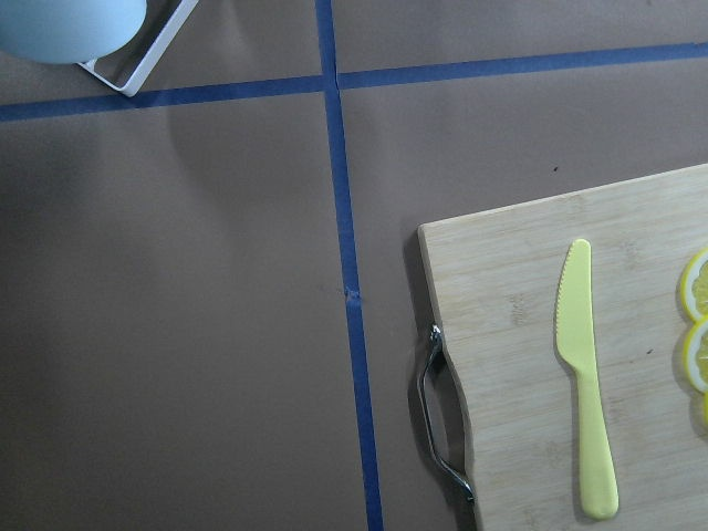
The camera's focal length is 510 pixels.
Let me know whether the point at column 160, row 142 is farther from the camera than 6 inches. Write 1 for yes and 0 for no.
1

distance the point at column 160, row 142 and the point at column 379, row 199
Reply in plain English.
5.5 inches or so.

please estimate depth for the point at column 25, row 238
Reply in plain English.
It's roughly 12.3 inches from the lens.

